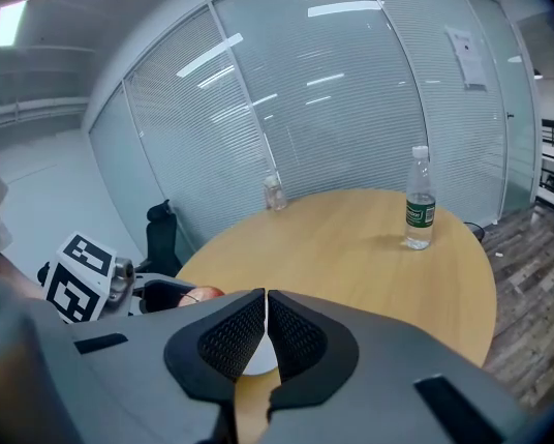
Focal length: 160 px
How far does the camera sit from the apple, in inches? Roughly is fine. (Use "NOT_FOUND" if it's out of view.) 7 inches.
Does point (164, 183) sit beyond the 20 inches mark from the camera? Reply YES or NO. YES.
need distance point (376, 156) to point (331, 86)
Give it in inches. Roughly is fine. 20 inches.
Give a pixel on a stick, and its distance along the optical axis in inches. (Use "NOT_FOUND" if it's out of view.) NOT_FOUND
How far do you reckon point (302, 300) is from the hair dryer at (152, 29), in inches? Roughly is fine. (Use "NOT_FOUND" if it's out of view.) NOT_FOUND
